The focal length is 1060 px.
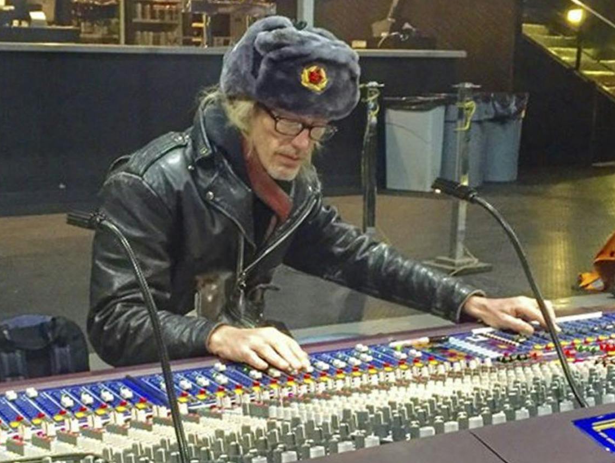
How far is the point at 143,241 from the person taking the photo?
82.3 inches

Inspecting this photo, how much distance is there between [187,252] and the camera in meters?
2.22

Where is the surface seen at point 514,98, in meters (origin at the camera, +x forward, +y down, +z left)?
(9.46, -1.18, -1.85)

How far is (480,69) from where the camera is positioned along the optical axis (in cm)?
1115

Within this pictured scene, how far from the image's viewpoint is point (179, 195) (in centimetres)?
215

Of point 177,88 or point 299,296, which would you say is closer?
point 299,296

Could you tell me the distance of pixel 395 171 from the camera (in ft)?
28.9

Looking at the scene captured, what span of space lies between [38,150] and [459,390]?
6.44 meters

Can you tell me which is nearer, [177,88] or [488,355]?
[488,355]

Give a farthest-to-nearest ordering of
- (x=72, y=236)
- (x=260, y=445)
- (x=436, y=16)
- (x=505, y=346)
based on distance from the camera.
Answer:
1. (x=436, y=16)
2. (x=72, y=236)
3. (x=505, y=346)
4. (x=260, y=445)

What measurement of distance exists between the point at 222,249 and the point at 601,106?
9.73 meters

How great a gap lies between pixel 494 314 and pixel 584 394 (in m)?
0.53

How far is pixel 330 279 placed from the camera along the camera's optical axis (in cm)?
244

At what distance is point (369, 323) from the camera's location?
451 cm

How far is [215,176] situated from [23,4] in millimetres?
6605

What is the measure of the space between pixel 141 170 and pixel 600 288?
326 cm

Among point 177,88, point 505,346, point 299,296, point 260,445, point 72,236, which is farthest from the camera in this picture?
point 177,88

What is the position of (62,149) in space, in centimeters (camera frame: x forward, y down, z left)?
(762, -59, 176)

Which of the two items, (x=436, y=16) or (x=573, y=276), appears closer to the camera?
(x=573, y=276)

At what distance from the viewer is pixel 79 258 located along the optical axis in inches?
226

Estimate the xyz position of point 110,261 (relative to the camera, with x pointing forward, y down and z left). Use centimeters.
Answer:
(202, 6, 38)

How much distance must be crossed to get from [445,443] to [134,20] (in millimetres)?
10135

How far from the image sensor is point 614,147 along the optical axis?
448 inches
